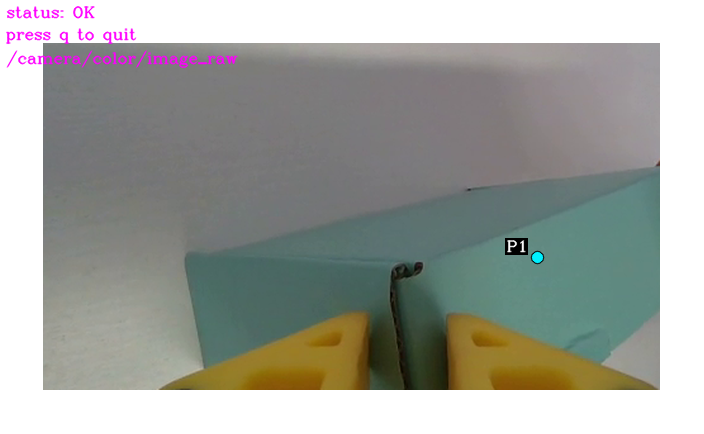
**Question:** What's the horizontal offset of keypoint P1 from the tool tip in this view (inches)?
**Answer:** 1 inch to the right

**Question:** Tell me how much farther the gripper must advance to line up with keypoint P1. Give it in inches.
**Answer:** Roughly 1 inch

